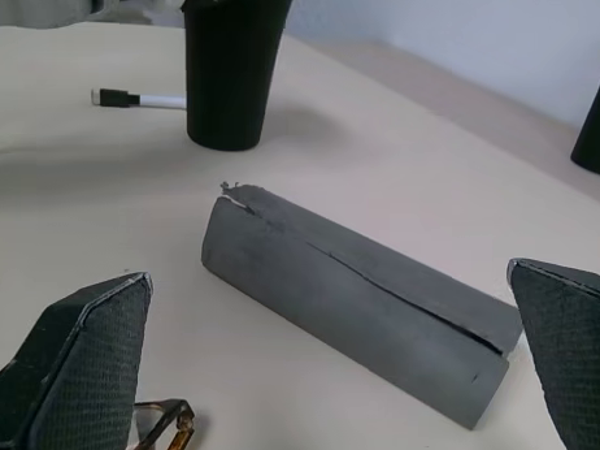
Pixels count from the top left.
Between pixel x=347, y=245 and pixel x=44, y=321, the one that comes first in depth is pixel x=44, y=321.
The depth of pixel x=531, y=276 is 9 cm.
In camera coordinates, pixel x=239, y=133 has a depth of 39 cm.
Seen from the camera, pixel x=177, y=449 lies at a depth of 16 cm.
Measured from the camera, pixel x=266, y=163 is 39 cm away.
